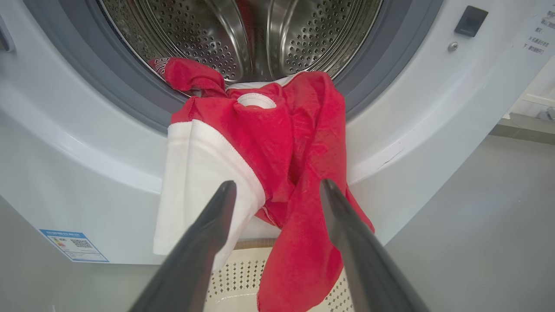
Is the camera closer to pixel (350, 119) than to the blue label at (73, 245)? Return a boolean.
True
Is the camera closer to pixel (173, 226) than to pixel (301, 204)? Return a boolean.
True
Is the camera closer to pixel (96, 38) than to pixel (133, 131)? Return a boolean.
True
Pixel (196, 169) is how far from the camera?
7.4 inches
